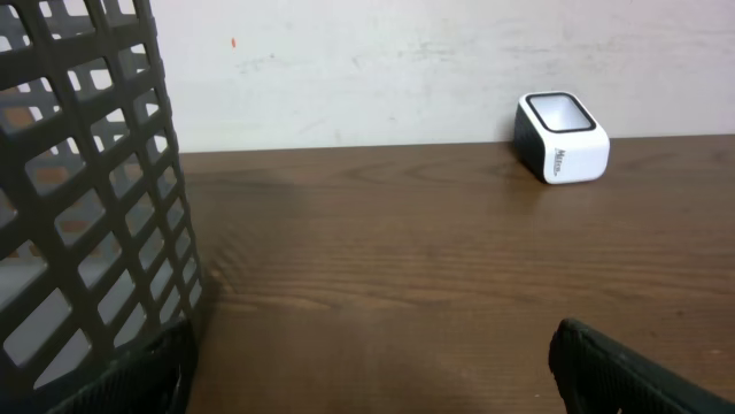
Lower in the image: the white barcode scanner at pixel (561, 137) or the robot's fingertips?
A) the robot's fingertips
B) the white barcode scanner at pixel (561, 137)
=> A)
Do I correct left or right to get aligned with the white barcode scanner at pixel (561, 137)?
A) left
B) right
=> B)
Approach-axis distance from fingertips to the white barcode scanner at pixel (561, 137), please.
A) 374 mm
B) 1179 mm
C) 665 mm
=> A)
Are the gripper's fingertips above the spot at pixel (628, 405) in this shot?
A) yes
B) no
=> A)
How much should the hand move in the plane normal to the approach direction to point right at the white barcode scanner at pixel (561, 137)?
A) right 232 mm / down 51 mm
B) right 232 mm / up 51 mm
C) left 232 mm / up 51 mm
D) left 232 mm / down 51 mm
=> A)
